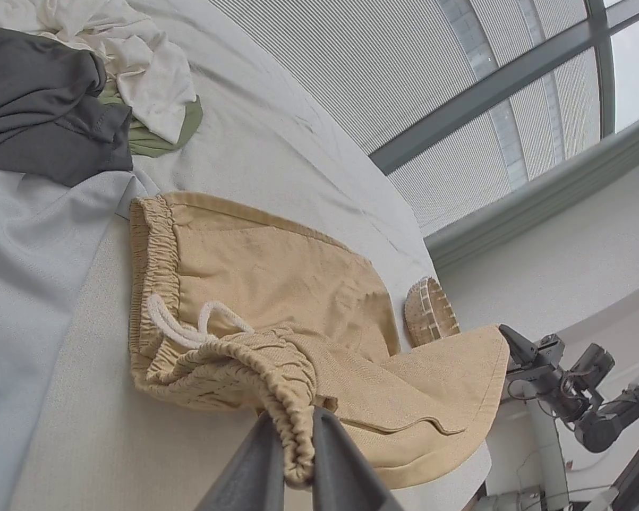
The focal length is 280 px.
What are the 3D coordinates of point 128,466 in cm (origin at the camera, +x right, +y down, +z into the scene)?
(-12.1, 13.7, 12.3)

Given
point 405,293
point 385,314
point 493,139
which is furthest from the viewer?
point 493,139

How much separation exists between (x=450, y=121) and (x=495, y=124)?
31.1 centimetres

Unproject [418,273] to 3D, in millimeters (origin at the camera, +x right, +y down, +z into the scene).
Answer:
(362, 65, 978)

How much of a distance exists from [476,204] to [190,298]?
2009 millimetres

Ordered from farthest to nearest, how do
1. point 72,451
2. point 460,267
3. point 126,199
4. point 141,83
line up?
point 460,267
point 141,83
point 126,199
point 72,451

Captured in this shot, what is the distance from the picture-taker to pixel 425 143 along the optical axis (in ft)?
4.474

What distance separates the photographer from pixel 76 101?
6.15 inches

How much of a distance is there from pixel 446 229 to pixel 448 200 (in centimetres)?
21.1

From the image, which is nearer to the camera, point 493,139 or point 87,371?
point 87,371

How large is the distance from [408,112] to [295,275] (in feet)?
4.503

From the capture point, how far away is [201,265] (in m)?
0.218

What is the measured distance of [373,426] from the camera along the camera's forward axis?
0.110 meters

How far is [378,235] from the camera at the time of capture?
780 millimetres

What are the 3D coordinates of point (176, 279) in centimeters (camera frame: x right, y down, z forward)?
(-11.0, 1.8, 19.4)

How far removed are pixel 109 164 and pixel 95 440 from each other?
8.00 inches

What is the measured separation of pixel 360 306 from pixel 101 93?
0.425 m

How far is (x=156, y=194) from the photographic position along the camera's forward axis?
24.2cm

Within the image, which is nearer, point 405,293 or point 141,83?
point 141,83

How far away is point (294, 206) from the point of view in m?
0.459

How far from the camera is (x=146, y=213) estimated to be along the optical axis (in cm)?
19.7

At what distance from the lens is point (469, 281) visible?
1970 millimetres

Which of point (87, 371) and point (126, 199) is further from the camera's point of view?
point (126, 199)
